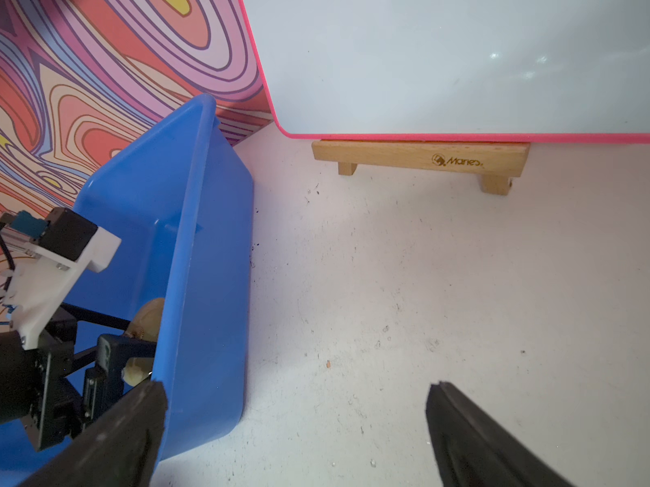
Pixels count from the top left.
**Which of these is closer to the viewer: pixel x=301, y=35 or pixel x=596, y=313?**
pixel x=596, y=313

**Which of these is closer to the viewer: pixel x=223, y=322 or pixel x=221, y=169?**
pixel x=223, y=322

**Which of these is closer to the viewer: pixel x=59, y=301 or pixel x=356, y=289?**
pixel x=59, y=301

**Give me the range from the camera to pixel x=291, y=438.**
about 25.3 centimeters

